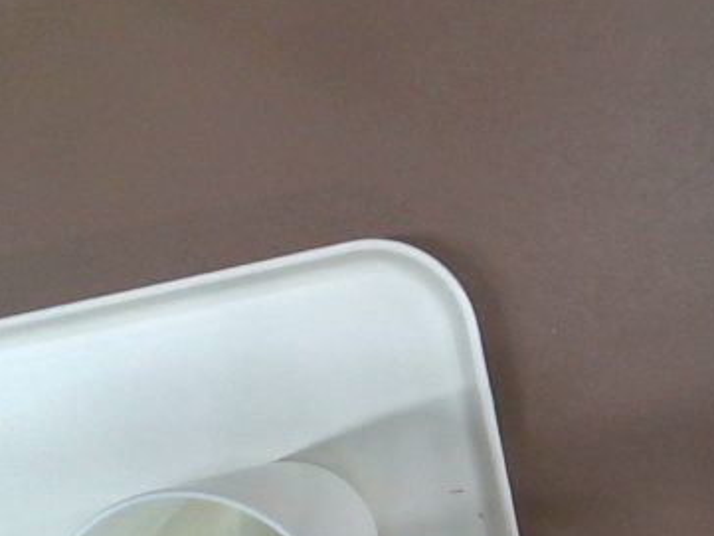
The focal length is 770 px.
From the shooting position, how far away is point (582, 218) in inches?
9.38

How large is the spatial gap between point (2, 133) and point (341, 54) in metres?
0.122

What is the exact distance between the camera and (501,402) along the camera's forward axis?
24.1 centimetres

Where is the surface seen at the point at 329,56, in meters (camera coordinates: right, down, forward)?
(-0.008, -0.068, 0.259)

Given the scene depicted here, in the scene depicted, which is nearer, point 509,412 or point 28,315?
point 509,412

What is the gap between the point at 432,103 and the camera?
251 millimetres

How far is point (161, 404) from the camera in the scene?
0.265 m

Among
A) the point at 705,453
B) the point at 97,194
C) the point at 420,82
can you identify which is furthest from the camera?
the point at 97,194

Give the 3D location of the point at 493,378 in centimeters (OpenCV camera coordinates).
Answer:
(4.4, 3.6, 24.2)

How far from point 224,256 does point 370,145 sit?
2.41 inches

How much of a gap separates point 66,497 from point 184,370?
6.3cm

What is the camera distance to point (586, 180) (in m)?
0.239

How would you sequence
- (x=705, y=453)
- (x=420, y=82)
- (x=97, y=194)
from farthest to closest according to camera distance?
(x=97, y=194) → (x=420, y=82) → (x=705, y=453)

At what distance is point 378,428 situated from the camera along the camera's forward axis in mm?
247

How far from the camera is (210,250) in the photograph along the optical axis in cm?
26.5

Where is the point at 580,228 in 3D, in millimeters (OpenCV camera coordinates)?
(71, -13, 238)

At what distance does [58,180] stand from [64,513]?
0.115 metres

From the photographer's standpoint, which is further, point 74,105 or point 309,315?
point 74,105

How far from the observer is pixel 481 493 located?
0.780 feet

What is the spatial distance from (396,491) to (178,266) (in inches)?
4.14

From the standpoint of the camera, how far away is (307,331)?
0.253 metres

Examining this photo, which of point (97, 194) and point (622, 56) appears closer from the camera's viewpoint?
point (622, 56)

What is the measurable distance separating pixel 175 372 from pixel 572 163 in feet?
0.486
